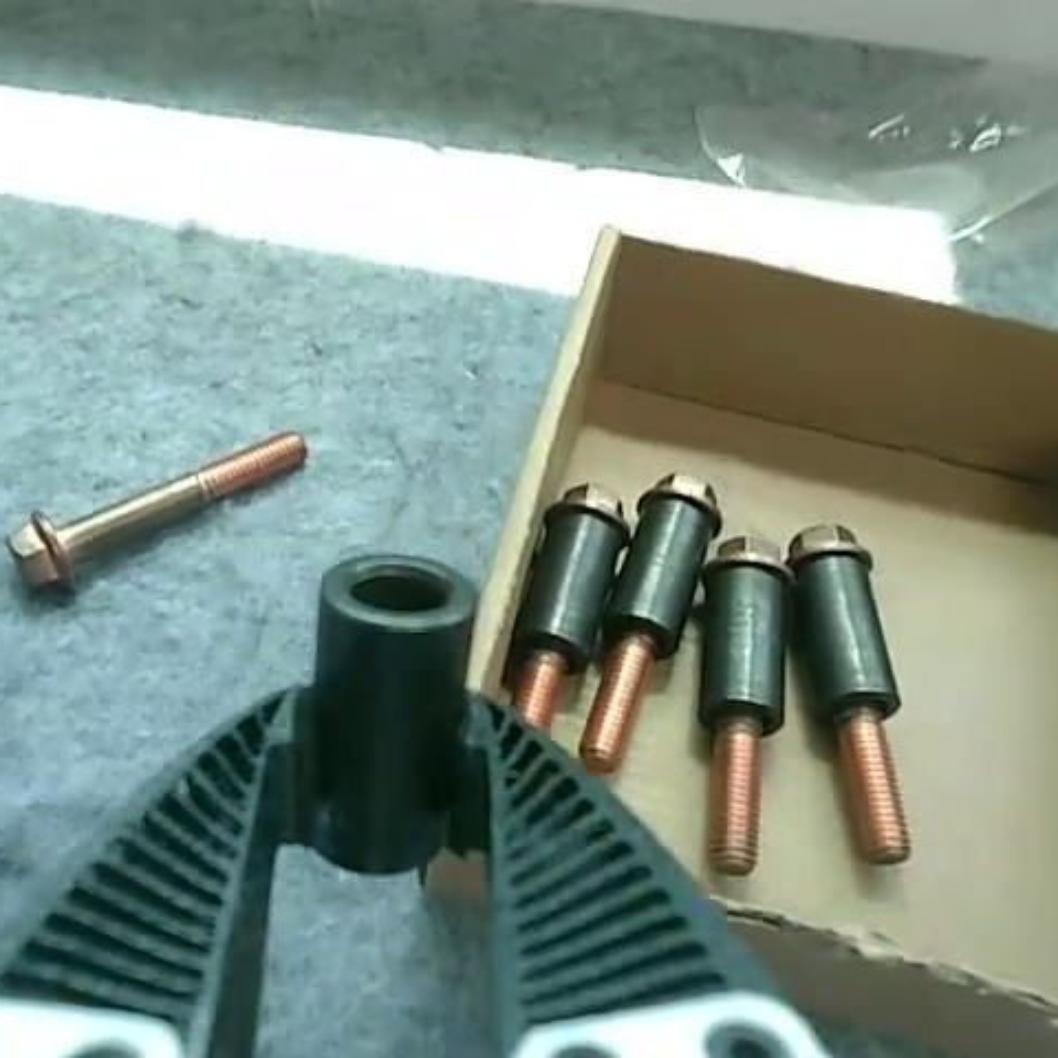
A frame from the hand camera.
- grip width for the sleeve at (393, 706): 2 cm.
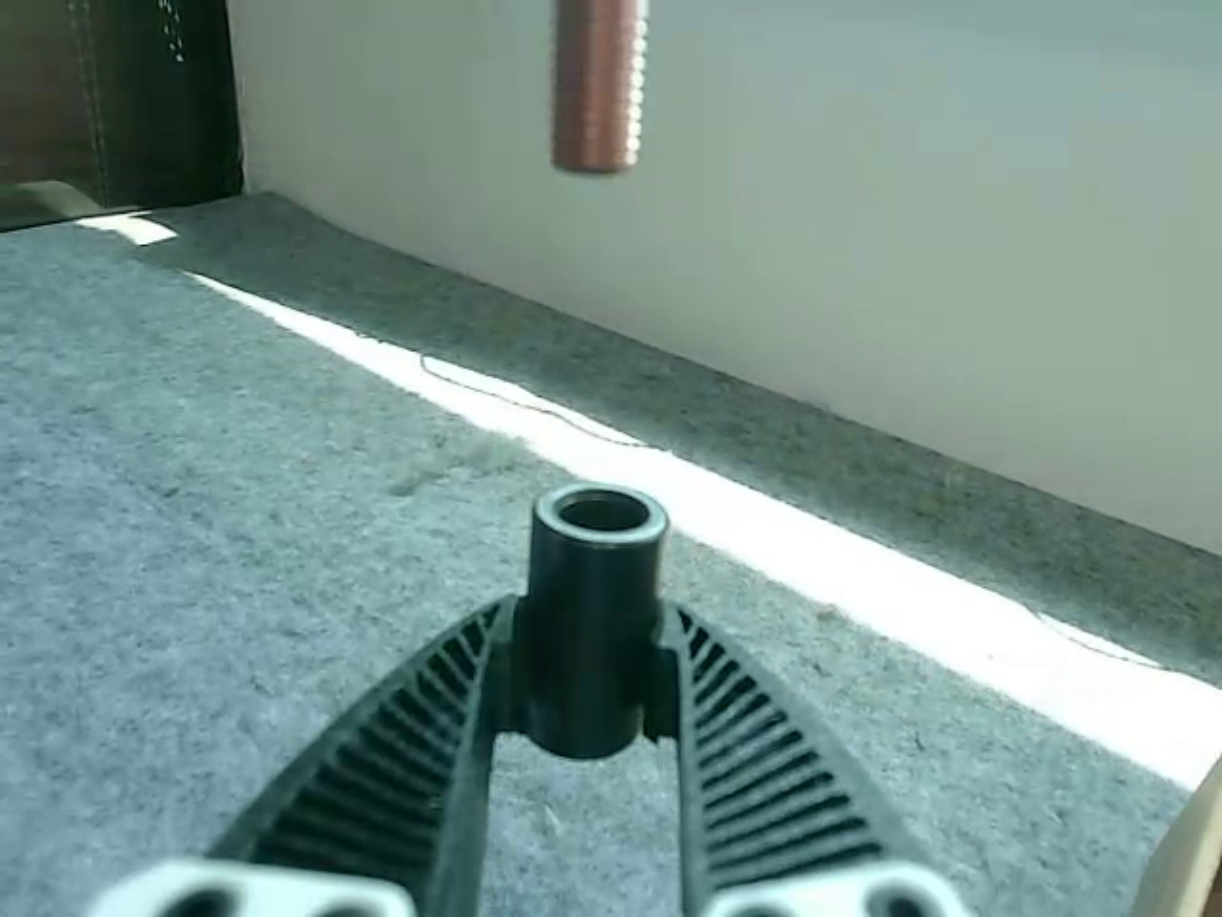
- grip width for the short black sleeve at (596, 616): 2 cm.
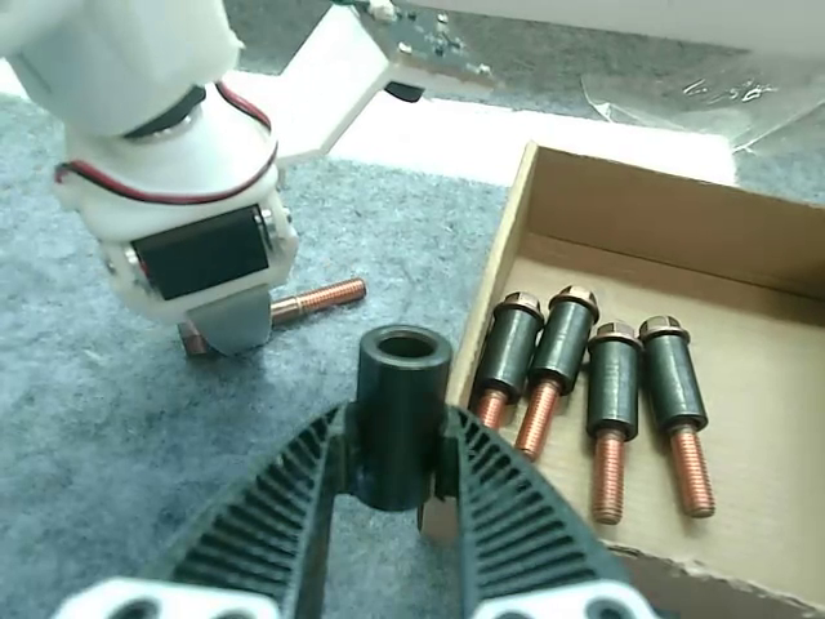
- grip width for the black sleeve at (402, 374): 2 cm.
